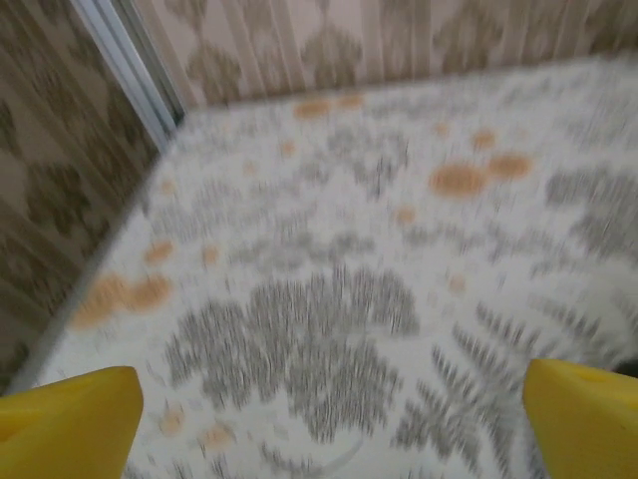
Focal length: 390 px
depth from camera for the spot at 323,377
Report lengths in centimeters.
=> about 21.2 cm
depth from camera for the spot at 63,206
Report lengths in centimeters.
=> about 35.7 cm
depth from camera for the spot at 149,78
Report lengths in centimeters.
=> about 44.0 cm
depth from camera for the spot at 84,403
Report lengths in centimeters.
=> about 7.5 cm
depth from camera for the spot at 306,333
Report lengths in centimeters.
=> about 23.1 cm
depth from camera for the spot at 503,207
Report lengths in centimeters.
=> about 26.8 cm
